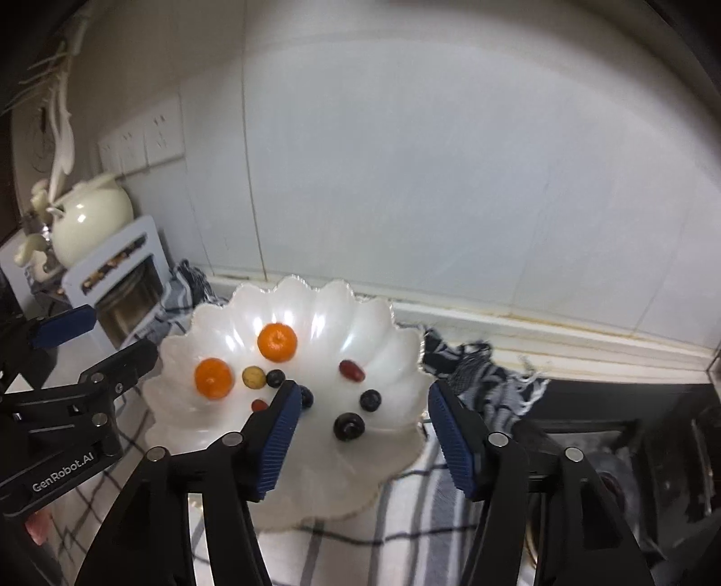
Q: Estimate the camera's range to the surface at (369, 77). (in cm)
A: 19.7
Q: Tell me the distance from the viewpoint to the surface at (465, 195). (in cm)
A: 25.5
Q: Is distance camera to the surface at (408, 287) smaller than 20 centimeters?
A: No
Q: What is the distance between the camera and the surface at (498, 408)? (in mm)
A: 234
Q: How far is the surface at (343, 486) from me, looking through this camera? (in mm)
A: 192
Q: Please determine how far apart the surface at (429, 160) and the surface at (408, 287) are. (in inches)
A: 6.2
